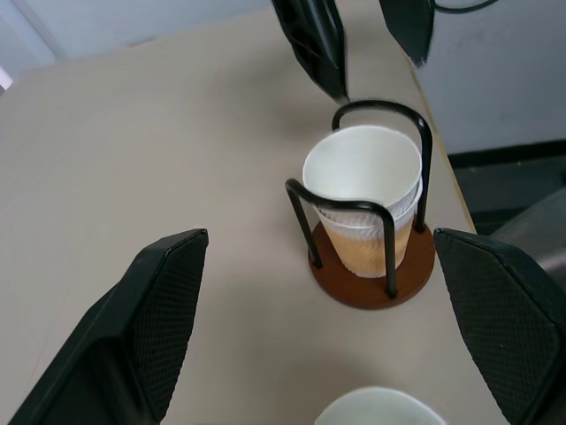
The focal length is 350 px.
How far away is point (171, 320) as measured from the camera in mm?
74

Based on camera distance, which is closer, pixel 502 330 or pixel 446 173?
pixel 502 330

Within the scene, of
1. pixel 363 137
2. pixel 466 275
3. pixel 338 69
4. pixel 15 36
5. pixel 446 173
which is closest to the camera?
pixel 466 275

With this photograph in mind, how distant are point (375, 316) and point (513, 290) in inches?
8.54

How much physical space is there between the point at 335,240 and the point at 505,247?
0.174 meters

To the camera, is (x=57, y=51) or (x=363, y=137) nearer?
(x=363, y=137)

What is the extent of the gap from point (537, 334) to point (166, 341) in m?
0.070

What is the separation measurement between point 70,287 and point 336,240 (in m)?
0.292

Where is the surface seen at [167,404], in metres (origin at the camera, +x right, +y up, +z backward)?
(-0.024, -0.040, -0.072)

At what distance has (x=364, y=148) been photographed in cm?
23.4

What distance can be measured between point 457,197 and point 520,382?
0.273 m

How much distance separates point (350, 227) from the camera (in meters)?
0.219

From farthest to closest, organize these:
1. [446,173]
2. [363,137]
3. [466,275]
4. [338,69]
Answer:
[446,173] > [363,137] > [338,69] > [466,275]

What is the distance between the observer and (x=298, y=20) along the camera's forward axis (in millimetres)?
153

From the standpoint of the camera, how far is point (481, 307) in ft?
0.259

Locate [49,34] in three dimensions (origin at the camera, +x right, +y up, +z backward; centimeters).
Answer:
(-54.5, 42.0, -80.3)

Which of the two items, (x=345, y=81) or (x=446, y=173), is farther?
(x=446, y=173)

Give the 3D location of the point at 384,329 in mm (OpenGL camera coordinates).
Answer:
(77, -88, -265)

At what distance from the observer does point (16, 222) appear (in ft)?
1.482

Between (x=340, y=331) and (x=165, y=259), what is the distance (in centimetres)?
22.5

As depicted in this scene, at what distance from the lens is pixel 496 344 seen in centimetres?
7.4

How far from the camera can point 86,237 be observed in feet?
1.309

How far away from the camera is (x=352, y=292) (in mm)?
281
